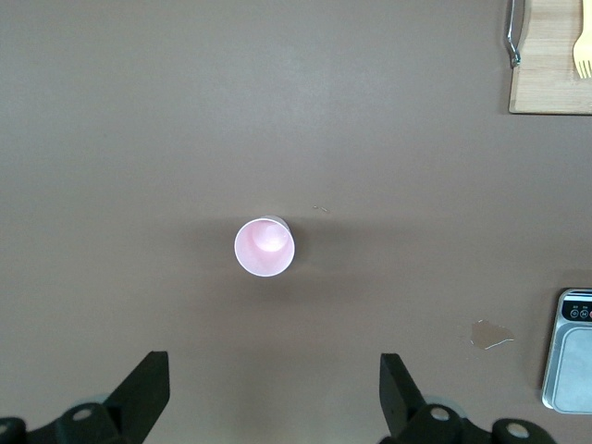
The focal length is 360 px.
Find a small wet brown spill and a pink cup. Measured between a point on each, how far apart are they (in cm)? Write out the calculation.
Small wet brown spill: pixel (487, 335), depth ~ 56.8 cm
Pink cup: pixel (264, 242), depth ~ 53.5 cm
Gap across the image ~ 38.4 cm
Depth gap = 56.8 - 53.5 = 3.3 cm
Total distance = sqrt(gap across the image**2 + depth gap**2) = sqrt(38.4**2 + 3.3**2) = 38.5 cm
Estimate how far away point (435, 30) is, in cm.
47.7
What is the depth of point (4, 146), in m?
0.51
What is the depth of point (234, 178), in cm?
52.1
